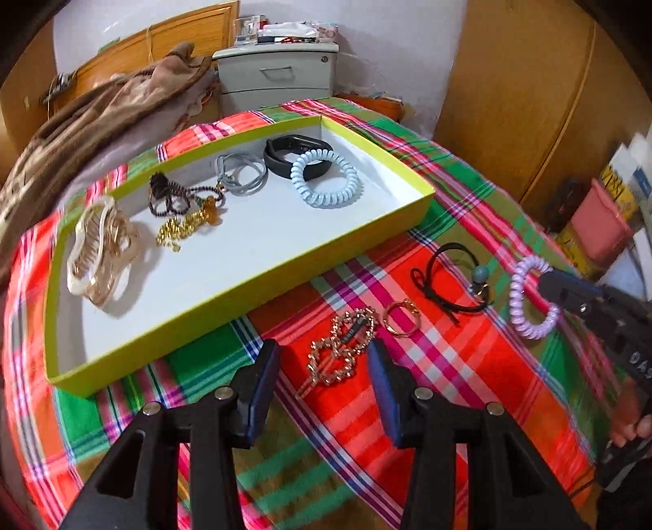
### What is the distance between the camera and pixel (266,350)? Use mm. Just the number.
107

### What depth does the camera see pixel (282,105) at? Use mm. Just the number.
303

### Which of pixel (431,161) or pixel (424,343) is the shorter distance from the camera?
pixel (424,343)

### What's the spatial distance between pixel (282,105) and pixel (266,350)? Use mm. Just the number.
351

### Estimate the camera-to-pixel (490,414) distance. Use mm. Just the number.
61

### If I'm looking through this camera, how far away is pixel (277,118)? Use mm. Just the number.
264

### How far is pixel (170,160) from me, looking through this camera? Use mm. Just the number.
167

